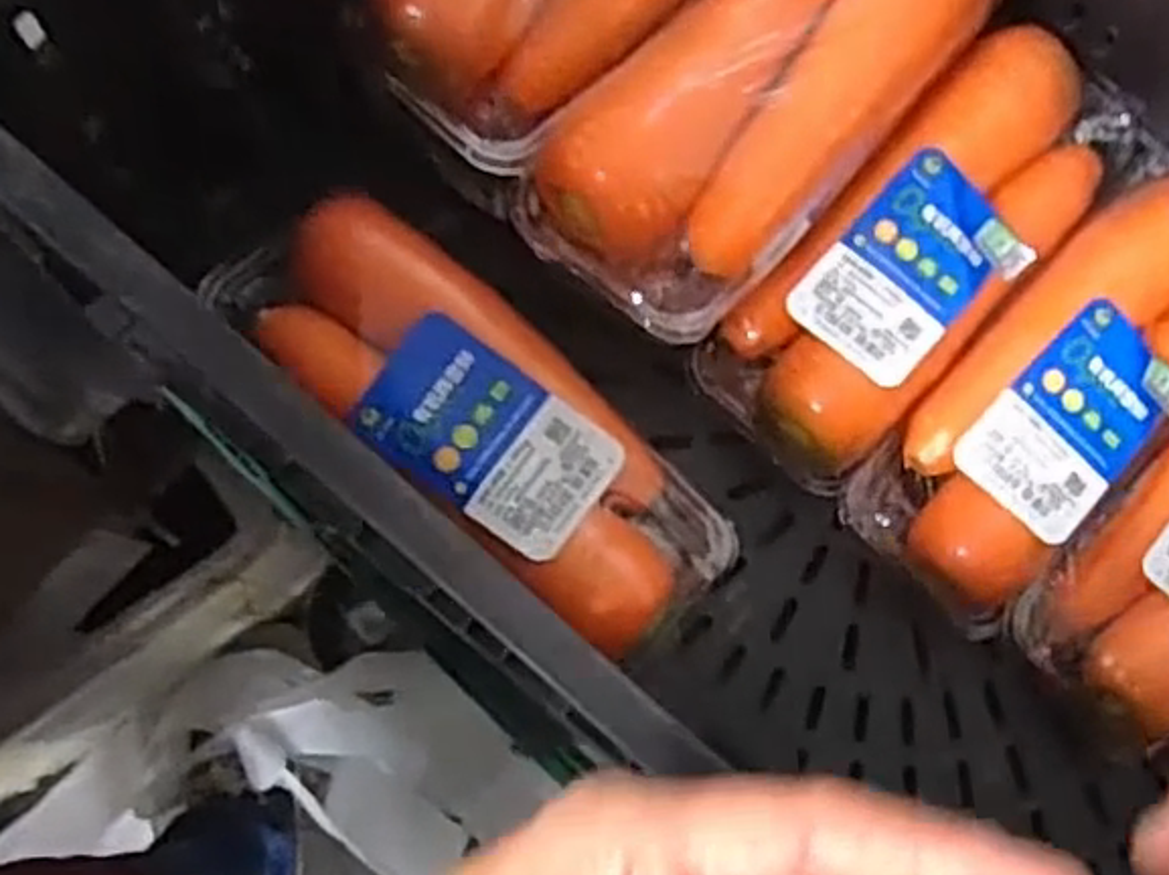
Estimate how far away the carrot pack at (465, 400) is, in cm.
52.6
